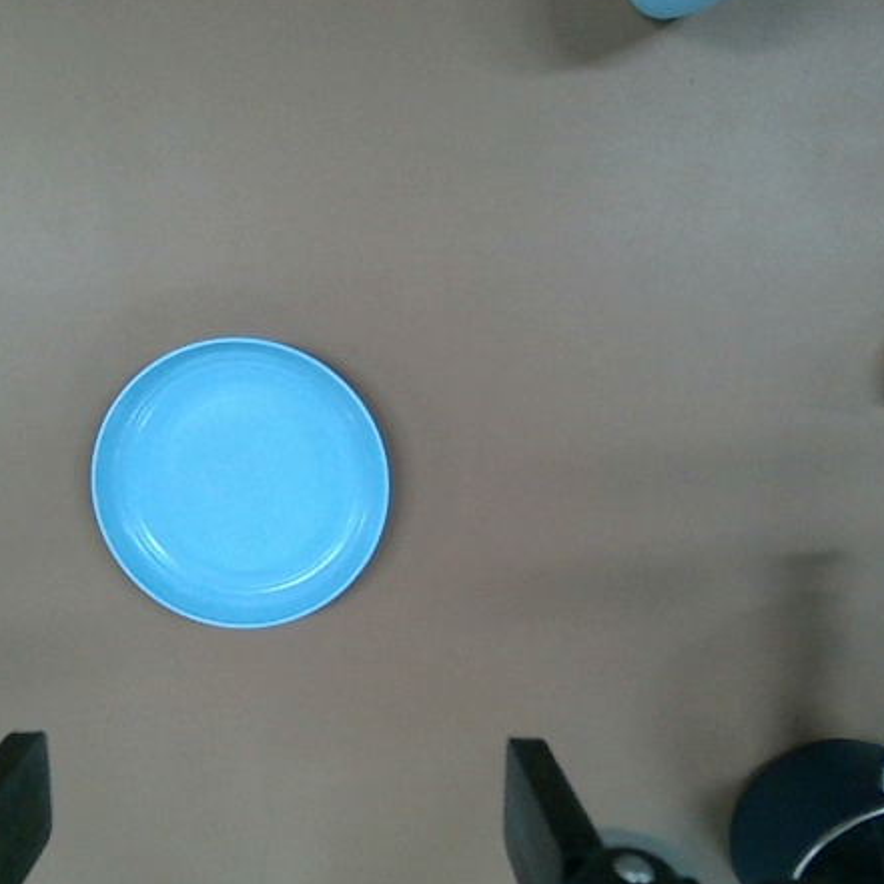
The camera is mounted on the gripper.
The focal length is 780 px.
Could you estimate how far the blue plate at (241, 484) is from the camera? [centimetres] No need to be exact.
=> 54 centimetres
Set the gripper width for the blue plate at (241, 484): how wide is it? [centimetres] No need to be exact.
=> 20 centimetres
